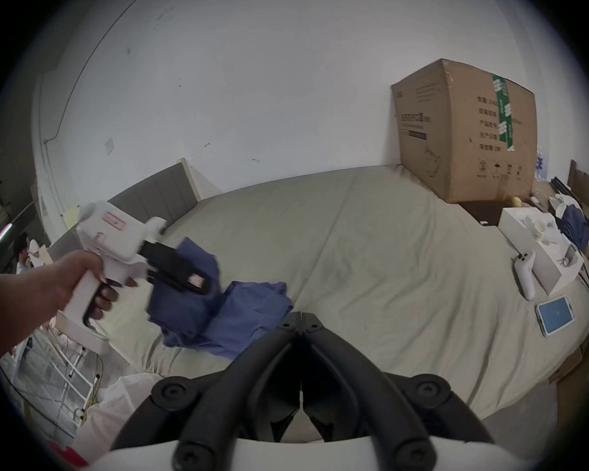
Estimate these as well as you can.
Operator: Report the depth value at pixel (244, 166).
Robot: Roughly 1202 mm
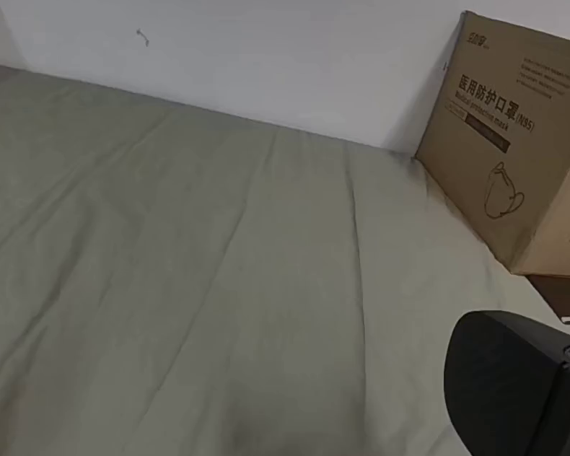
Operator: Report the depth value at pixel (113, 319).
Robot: Roughly 454 mm
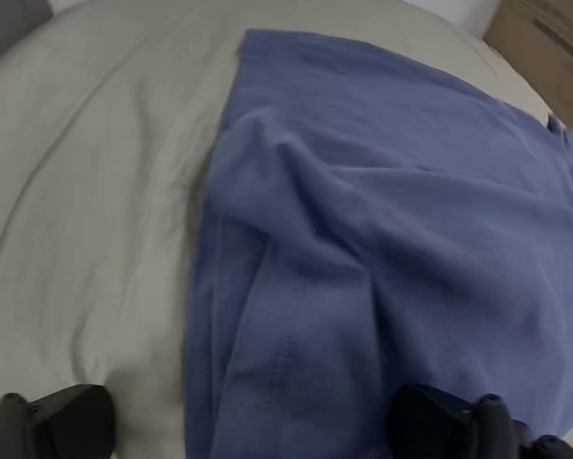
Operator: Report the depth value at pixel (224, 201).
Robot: Roughly 108 mm
